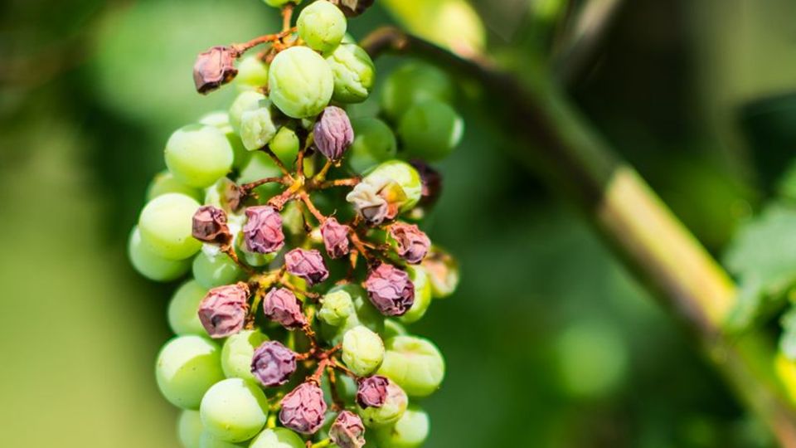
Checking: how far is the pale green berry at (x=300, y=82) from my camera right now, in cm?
27.6 cm
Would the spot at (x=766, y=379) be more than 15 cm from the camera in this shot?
Yes
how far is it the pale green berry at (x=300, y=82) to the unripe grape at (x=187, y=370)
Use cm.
5.9 cm
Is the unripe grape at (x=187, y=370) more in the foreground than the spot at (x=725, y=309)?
Yes
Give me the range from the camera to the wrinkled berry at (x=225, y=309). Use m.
0.279 m
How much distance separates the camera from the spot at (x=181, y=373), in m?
0.293 m
